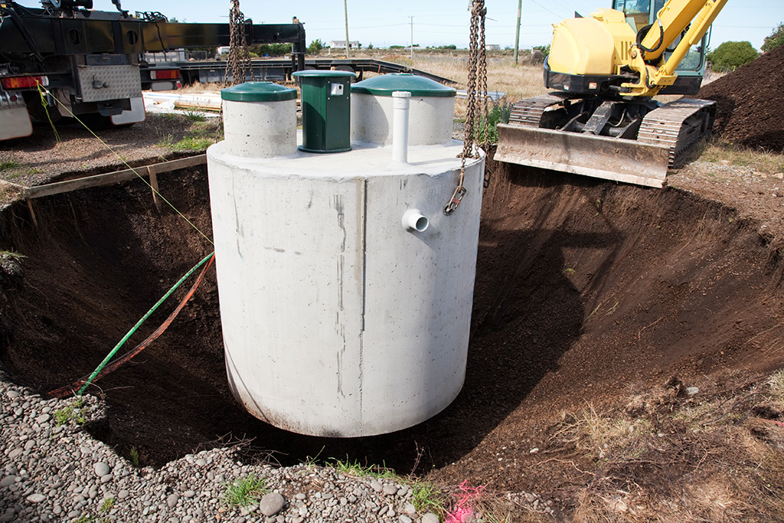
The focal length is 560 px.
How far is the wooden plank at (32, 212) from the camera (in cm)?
730.3
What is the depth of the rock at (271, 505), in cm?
385.0
